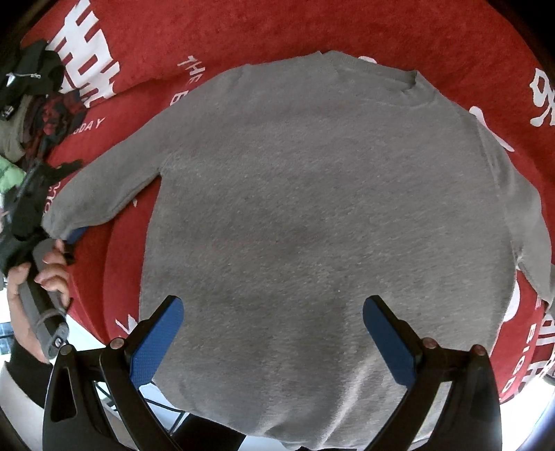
- is the grey sweater at (322, 215) further away than 200 millimetres from cam
= no
- Work out how far the surface at (226, 332) is from the grey sweater at (322, 215). (in millimetres) Number only.
= 124
- which of the surface at (284, 78) and the surface at (428, 301) does the camera see from farther away
= surface at (284, 78)
- How far back from the lens is the surface at (171, 110) in millimetres? Number only.
= 224
- Which one is closer to the lens, the surface at (169, 68) or the surface at (226, 332), in this image?
= surface at (226, 332)
- Can you tell how far the surface at (322, 218) is from the camera in millimetres? Number only.
= 164
- Where along the depth axis is the surface at (212, 220), counting from the camera in millimetres? Number only.
= 178
